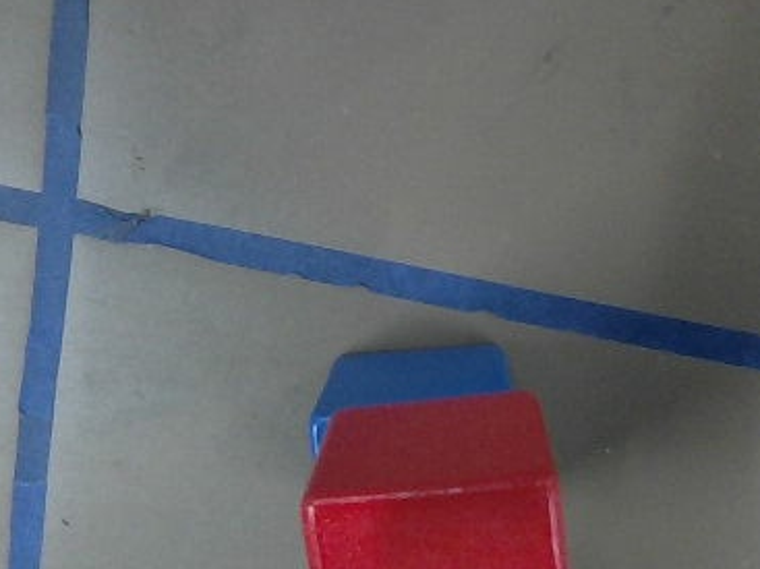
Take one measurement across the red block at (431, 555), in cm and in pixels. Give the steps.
Actual size ~ 4.7 cm
Opposite edges: (312, 568), (561, 542)
Size in the image = sqrt((561 - 312)**2 + (568 - 542)**2) = 250 px
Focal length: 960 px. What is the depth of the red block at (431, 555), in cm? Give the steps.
Depth = focal length * actual size / size in the image = 960 * 4.7 / 250 = 18.0 cm
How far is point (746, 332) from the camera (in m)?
0.267
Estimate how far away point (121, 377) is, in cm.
28.1
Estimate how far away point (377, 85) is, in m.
0.254
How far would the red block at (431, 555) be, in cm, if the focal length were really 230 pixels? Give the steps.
Depth = focal length * actual size / size in the image = 230 * 4.7 / 250 = 4.3 cm
